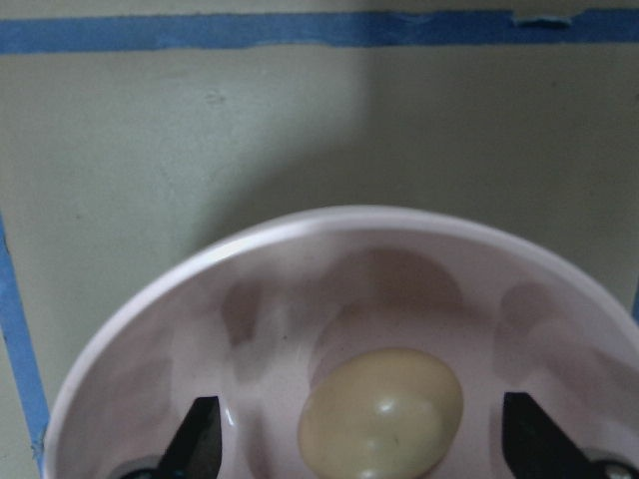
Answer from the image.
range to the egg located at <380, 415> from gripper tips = 0.015 m.
